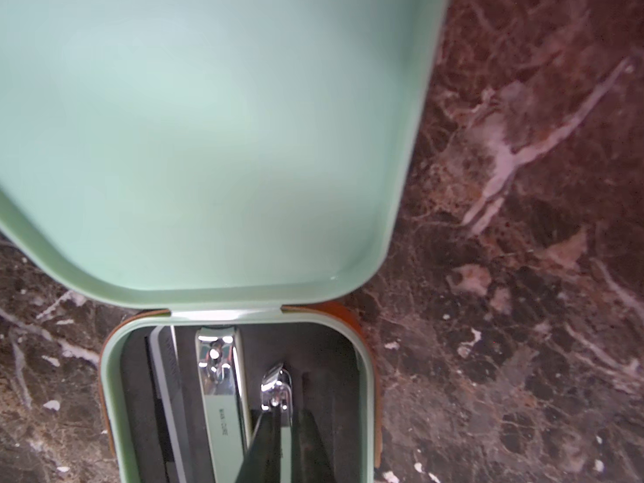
Lateral offset, tool tip to the small clipper at [218, 342]? Round it.
Answer: 3 centimetres left
How far does the arm still need to advance before the fingertips are even with the small clipper at [218, 342]? Round it.
Answer: About 3 centimetres
Q: how far are the fingertips from the grey nail file at [162, 338]? Round it.
Answer: About 6 centimetres
